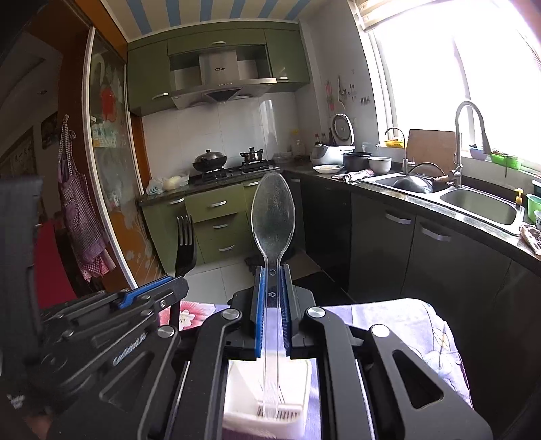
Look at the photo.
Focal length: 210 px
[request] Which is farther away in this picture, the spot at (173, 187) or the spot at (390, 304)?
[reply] The spot at (173, 187).
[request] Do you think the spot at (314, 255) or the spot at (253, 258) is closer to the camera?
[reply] The spot at (314, 255).
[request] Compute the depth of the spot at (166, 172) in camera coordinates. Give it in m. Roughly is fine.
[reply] About 2.0m.
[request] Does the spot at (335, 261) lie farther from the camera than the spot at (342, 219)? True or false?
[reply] True.
